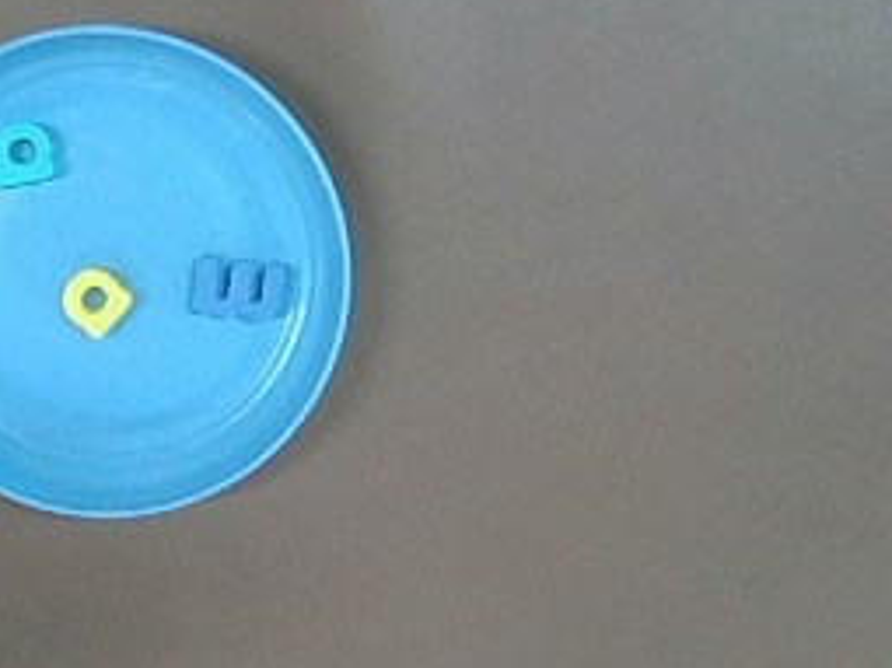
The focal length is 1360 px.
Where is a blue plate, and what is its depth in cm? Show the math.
Pixel: (103, 239)
Opposite edges: (104, 29), (104, 515)
Size in pixels = 515 - 29 = 486 px
Actual size ≈ 19.7 cm
Distance = focal length · actual size / size in pixels = 1360 · 19.7 / 486 = 55.1 cm
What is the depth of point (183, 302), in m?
0.560
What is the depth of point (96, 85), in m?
0.550
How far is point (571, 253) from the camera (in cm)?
56.0
